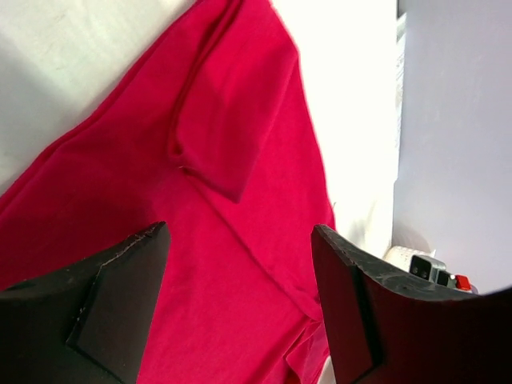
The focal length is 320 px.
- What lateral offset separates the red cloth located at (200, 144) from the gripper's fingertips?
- 1.9 cm left
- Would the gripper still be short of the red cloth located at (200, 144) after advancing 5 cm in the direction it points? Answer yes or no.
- no
